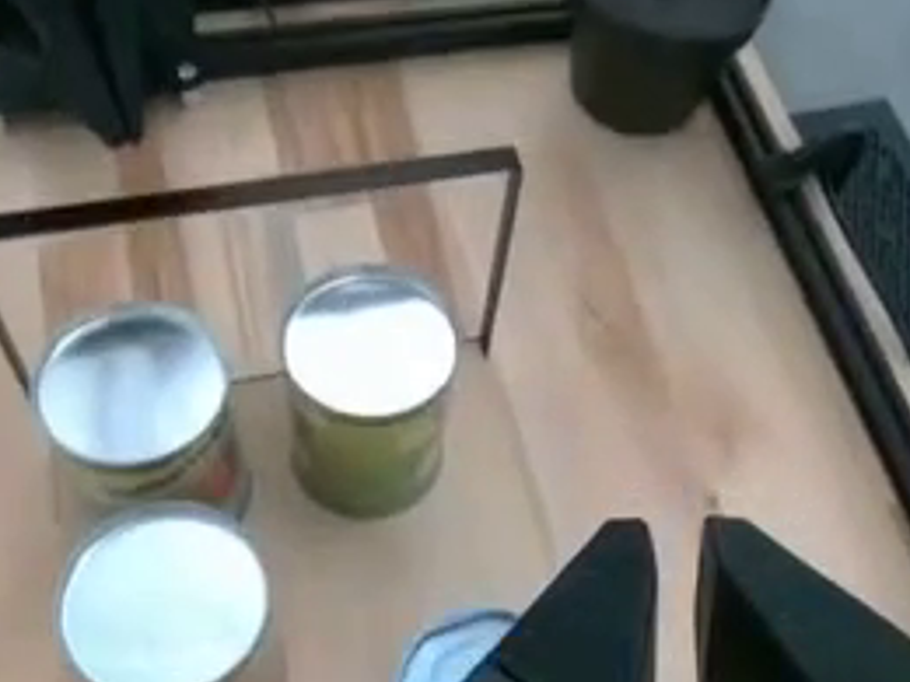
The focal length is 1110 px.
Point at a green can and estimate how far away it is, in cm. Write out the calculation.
Position in the image: (365, 330)
Opposite edges: (292, 391), (446, 391)
Span in the image = 446 - 292 = 154 px
True span ~ 5.8 cm
Depth = focal length * true span / span in the image = 1110 * 5.8 / 154 = 41.8 cm
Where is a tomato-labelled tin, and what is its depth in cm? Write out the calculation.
Position in the image: (131, 375)
Opposite edges: (51, 436), (229, 401)
Span in the image = sqrt((229 - 51)**2 + (436 - 401)**2) = 181 px
True span ~ 6.2 cm
Depth = focal length * true span / span in the image = 1110 * 6.2 / 181 = 38.0 cm
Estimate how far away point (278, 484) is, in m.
0.497
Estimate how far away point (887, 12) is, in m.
2.206
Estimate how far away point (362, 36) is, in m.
0.680
